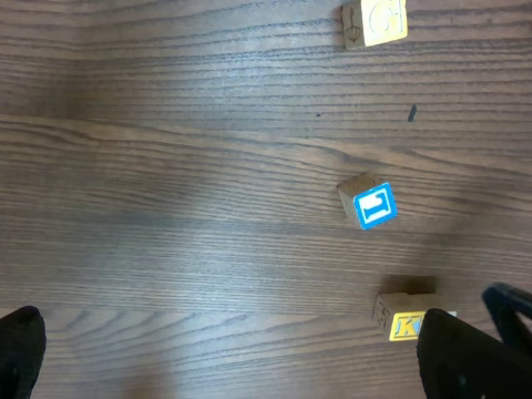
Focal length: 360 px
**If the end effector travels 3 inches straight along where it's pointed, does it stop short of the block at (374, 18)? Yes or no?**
Yes

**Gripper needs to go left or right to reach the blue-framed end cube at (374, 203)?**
That's right.

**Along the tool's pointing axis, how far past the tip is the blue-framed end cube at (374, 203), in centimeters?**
18 centimeters.

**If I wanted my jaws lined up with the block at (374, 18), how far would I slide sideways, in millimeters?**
It comes to 96 millimeters right.

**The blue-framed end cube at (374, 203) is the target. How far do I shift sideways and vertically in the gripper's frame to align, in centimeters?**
You'd move 11 centimeters right and 5 centimeters down.

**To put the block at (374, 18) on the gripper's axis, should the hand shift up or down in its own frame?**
The gripper should go up.

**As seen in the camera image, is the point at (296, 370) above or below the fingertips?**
The point at (296, 370) appears below the fingertips in the camera image.

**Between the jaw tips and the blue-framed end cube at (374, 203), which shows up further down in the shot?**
In the shot, the jaw tips appear further down.

